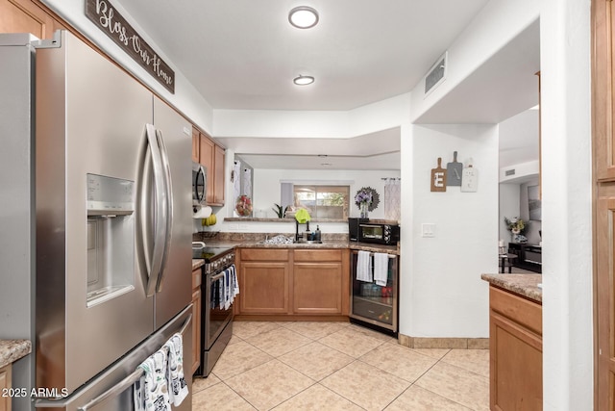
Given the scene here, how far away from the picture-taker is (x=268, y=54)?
2.12 m

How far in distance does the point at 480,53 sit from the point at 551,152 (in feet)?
2.68

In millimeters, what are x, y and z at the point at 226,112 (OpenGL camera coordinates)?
(-919, 1055, -3275)

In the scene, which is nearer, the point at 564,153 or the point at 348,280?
the point at 564,153

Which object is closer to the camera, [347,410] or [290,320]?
[347,410]

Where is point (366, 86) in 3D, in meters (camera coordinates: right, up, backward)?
(0.54, 1.09, -2.64)

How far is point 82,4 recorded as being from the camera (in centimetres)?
138

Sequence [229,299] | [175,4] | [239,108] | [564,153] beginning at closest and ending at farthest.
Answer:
[564,153] → [175,4] → [229,299] → [239,108]

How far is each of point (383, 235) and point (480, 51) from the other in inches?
77.8

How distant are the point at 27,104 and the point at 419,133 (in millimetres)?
2696

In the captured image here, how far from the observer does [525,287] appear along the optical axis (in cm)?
136

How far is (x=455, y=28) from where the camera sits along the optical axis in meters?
1.81

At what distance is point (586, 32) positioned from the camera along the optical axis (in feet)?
3.63

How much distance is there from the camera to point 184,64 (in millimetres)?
2293

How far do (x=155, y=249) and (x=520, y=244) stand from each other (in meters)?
8.79

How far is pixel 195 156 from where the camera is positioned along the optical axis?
111 inches

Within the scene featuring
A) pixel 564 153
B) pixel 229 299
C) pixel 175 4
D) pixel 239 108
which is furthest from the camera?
pixel 239 108

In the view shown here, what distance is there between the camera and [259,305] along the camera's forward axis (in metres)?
3.24

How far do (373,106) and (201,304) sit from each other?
2.47 m

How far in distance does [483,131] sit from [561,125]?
1.80 m

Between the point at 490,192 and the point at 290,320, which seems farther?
the point at 290,320

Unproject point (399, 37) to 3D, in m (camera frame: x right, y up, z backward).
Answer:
(0.60, 1.10, -1.90)

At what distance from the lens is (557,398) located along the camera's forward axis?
3.64 ft
